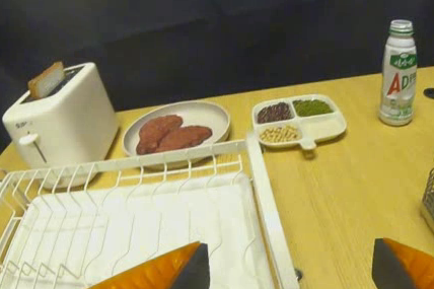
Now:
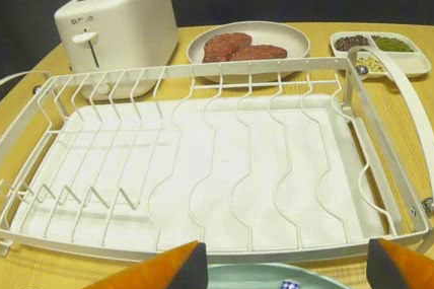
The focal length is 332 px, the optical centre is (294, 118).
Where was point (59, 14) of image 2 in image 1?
[5, 118]
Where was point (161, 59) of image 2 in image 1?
[101, 149]
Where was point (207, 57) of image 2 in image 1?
[141, 143]
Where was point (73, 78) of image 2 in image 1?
[26, 174]
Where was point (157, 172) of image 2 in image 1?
[101, 254]
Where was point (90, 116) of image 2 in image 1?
[42, 205]
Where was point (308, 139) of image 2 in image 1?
[222, 216]
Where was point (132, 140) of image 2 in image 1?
[80, 226]
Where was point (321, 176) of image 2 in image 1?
[231, 251]
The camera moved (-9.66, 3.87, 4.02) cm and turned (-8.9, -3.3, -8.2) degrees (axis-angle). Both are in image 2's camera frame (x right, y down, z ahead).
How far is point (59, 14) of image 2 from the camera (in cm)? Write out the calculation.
Same point in image 1: (5, 118)
Lens distortion: too large to triangulate
Estimated depth ~ 33.8 cm
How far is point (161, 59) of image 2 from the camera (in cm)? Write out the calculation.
Same point in image 1: (101, 149)
Lens distortion: too large to triangulate
Estimated depth ~ 47.2 cm
